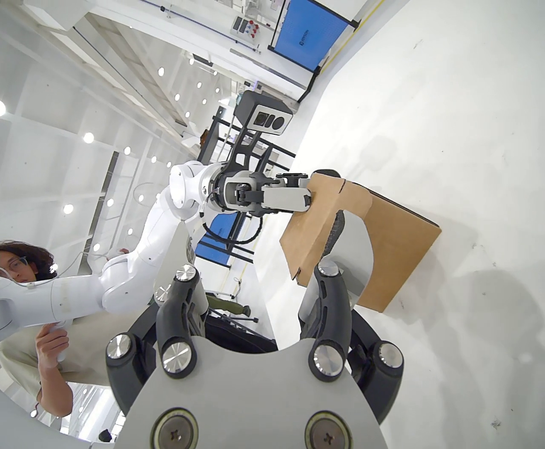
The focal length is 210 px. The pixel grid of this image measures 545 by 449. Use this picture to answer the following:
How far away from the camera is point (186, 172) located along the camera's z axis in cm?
32.1

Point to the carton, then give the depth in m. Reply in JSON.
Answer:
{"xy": [399, 250], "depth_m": 0.146}

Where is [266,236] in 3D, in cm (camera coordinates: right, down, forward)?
(1.0, 4.9, 60.8)

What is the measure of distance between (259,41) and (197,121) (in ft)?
8.038

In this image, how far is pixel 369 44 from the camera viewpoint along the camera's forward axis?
0.387m

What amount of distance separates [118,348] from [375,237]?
0.152 m

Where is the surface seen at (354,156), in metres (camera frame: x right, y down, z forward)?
(0.137, -0.096, 0.299)

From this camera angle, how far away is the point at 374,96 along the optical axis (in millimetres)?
301

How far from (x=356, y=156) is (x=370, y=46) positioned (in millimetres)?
286

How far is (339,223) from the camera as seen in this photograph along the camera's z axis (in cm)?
10.4

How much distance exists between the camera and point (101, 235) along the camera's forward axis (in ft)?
14.884

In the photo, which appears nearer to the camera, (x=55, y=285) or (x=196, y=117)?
(x=55, y=285)

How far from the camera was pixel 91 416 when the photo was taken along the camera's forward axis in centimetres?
337.1

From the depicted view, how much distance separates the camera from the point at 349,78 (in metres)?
0.428

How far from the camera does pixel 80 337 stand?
607 millimetres

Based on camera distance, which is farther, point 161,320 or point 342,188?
point 342,188

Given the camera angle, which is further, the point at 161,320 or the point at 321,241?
the point at 321,241

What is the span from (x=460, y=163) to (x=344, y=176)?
16.6cm
